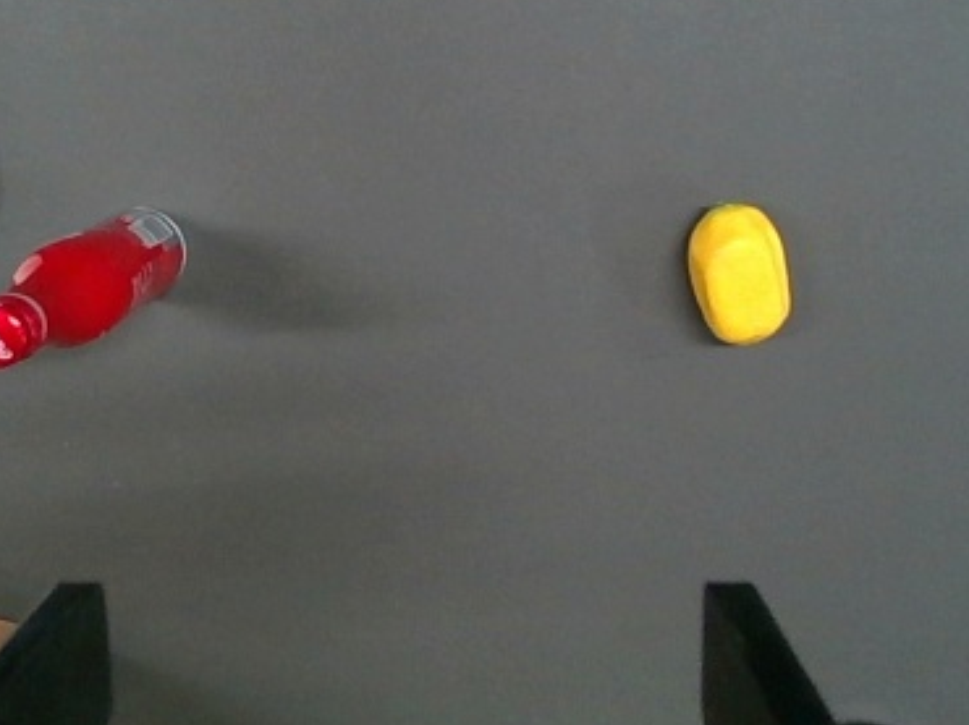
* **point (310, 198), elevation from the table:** 0.0cm.
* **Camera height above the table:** 58.4cm.
